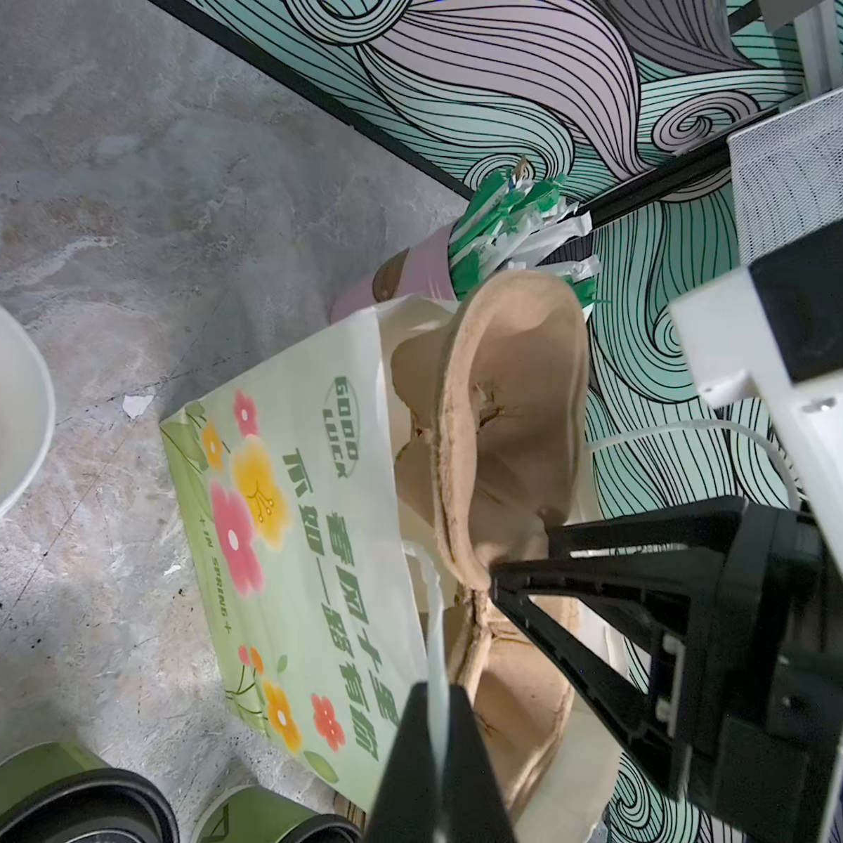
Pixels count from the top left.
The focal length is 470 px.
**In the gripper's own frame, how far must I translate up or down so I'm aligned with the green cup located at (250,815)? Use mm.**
down by 254

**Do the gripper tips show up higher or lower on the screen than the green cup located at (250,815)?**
higher

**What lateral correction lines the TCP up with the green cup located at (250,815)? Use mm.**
left by 113

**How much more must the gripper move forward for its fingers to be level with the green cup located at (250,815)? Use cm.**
10.9

